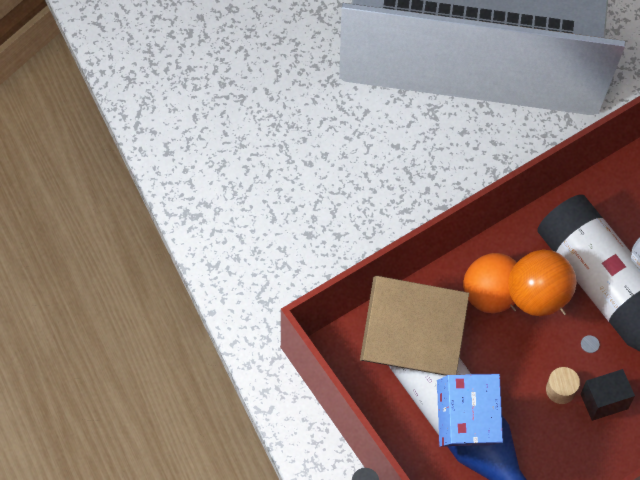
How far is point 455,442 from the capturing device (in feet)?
6.537

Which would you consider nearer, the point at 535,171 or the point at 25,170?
the point at 535,171

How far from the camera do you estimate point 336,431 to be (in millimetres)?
2148

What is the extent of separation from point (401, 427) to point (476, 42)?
490 mm

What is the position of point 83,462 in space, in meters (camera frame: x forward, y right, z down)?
(2.905, -0.393, 0.370)

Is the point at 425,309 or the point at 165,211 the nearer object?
the point at 425,309

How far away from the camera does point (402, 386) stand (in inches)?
85.54

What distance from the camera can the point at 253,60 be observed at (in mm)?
2381

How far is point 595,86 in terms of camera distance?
2.264 metres

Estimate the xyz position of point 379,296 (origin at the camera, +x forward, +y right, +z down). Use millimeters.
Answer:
(2071, 70, 67)

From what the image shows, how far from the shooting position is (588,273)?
7.155 feet

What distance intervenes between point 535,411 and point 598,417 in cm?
7.7

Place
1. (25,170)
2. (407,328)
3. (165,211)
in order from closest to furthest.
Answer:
(407,328) → (165,211) → (25,170)

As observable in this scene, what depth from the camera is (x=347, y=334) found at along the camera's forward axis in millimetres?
2202

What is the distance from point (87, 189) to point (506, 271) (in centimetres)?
117.2

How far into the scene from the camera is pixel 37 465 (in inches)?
114.21

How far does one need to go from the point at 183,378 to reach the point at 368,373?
0.851 m
